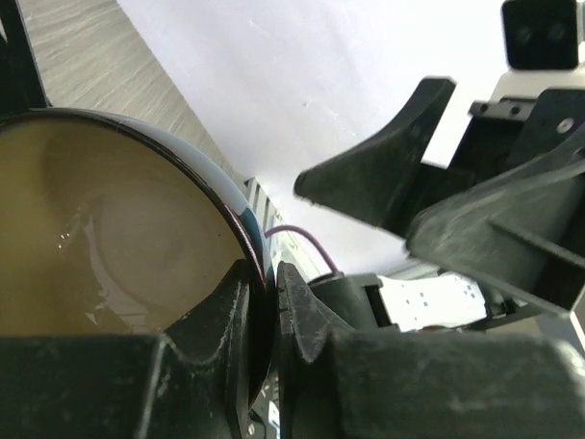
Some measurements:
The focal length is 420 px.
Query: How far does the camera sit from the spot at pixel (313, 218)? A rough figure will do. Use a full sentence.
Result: The z-distance from the camera to the spot at pixel (313, 218) is 714 millimetres.
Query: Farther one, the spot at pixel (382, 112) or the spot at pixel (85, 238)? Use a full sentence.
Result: Of the spot at pixel (382, 112) and the spot at pixel (85, 238), the one sitting further away is the spot at pixel (382, 112).
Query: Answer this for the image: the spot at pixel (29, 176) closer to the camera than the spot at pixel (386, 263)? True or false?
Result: true
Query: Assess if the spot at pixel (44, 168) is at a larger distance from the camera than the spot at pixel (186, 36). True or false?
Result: false
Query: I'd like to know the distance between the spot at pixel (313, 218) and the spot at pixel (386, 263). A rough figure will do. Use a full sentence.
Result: The actual distance between the spot at pixel (313, 218) and the spot at pixel (386, 263) is close to 168 millimetres.
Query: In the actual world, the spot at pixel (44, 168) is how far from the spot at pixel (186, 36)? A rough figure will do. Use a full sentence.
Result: Measured point to point, the spot at pixel (44, 168) and the spot at pixel (186, 36) are 453 millimetres apart.
